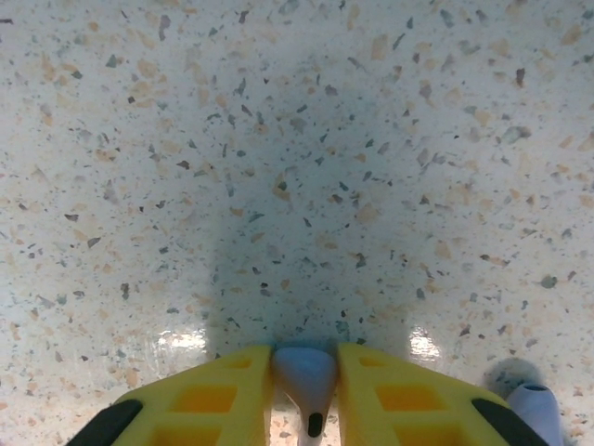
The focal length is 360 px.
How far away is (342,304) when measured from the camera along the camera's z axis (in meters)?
0.089

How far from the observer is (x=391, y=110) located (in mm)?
79

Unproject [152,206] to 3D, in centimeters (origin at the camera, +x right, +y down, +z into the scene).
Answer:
(-3.4, -0.5, 8.6)

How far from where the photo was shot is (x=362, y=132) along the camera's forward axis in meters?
0.081

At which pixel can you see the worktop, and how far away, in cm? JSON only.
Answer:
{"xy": [297, 139], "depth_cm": 8.1}

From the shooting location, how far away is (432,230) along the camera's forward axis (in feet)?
0.278

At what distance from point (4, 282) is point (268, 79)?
0.273 ft

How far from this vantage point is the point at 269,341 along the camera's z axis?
0.303 ft

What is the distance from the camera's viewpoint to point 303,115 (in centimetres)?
8.0

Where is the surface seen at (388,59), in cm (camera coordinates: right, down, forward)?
(1.9, -3.6, 7.7)

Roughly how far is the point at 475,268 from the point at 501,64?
4.6cm

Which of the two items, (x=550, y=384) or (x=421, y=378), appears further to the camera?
(x=550, y=384)

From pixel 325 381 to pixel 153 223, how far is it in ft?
0.181

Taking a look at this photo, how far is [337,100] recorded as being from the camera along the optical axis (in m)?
0.079

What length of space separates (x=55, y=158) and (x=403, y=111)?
80 mm

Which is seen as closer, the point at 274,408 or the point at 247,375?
the point at 247,375

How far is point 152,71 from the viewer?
79mm
